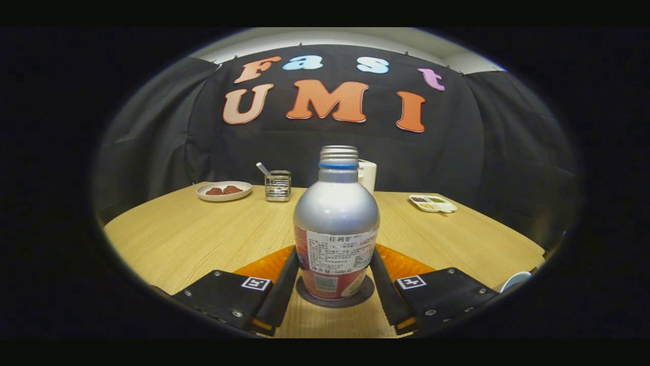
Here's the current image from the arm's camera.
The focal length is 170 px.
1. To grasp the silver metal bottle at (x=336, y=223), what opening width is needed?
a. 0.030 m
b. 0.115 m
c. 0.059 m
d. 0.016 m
c. 0.059 m
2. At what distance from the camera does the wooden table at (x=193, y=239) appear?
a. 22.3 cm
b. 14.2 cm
a. 22.3 cm
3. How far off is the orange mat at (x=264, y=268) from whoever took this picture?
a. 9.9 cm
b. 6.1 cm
a. 9.9 cm
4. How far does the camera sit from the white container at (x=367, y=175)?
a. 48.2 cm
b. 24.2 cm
a. 48.2 cm
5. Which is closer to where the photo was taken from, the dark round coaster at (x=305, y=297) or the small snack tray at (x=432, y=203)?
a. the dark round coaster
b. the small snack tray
a. the dark round coaster
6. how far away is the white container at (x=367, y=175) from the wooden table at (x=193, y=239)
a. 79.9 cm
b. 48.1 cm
b. 48.1 cm
